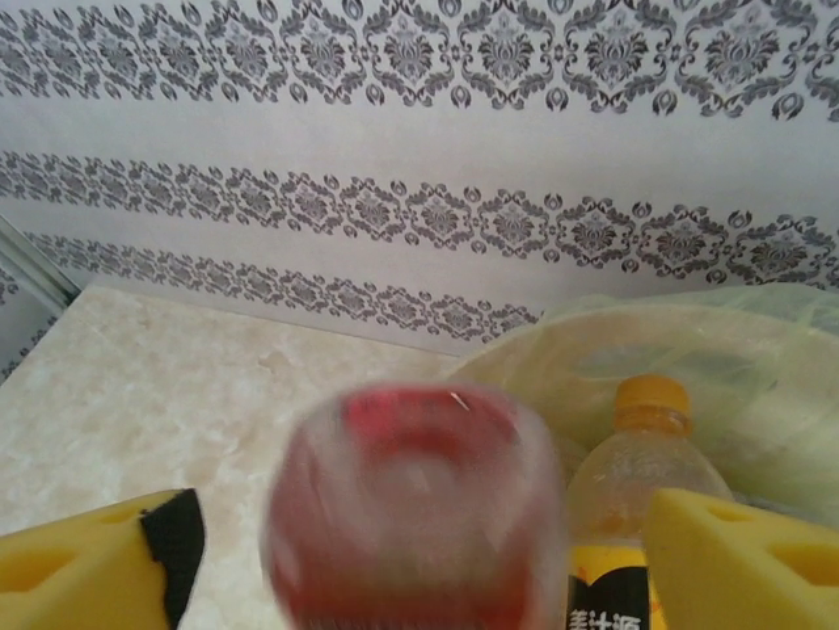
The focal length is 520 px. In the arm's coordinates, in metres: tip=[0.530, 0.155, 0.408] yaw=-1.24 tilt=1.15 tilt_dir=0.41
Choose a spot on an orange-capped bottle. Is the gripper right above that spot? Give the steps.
Orange-capped bottle: pixel (652, 400)
Spot straight below the gripper: below the image
Error right in the image ≈ 0.080 m
Error up in the image ≈ 0.082 m
Image right, in the arm's axes = (cos(yaw), sin(yaw)) = (cos(-1.24), sin(-1.24)) = (0.325, -0.946)
Image up, in the arm's axes = (-sin(yaw), cos(yaw)) = (0.946, 0.325)
Move = error right × image right + error up × image up = 0.080 × (0.325, -0.946) + 0.082 × (0.946, 0.325) = (0.104, -0.049) m
New position = tip + move = (0.530, 0.155) + (0.104, -0.049) = (0.634, 0.106) m
Length of the move = √(0.104² + (-0.049)²) = 0.115 m
Lined up (within 0.02 m)? 0.115 ≥ 0.02, so no
